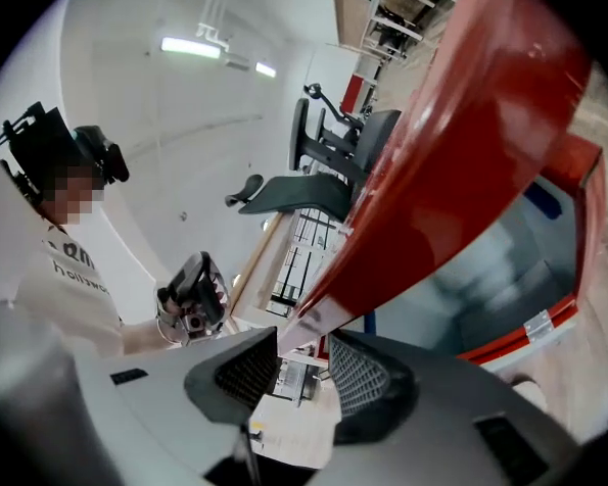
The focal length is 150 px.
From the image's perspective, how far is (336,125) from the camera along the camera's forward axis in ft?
4.755

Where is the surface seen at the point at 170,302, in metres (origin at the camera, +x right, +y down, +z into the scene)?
(-0.240, 0.103, 0.213)

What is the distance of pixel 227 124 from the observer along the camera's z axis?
130.08 inches

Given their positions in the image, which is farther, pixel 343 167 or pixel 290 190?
pixel 290 190

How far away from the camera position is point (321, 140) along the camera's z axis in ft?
4.666

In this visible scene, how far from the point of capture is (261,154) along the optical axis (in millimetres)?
5496

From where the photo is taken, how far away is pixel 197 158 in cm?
289.2

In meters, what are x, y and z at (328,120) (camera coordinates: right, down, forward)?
(0.829, -4.183, 4.554)

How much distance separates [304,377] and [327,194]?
1543 mm

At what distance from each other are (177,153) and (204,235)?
229.9 cm

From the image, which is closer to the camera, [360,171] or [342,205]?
[360,171]

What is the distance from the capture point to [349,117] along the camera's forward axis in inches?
53.98

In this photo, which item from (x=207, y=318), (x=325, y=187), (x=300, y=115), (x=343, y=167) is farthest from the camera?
(x=325, y=187)

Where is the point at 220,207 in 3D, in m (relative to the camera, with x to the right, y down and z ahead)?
(-2.532, -1.095, 4.338)

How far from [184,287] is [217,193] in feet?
15.397

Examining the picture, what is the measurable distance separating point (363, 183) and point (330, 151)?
159mm

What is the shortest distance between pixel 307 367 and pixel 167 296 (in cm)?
150.3

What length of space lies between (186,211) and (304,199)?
3.588 m

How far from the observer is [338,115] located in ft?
4.509

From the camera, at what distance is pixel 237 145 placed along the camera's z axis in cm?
415.6

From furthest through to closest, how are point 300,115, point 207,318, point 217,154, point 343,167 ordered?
point 217,154, point 343,167, point 300,115, point 207,318

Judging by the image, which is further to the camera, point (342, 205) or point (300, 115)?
point (342, 205)

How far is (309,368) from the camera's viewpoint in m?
1.204
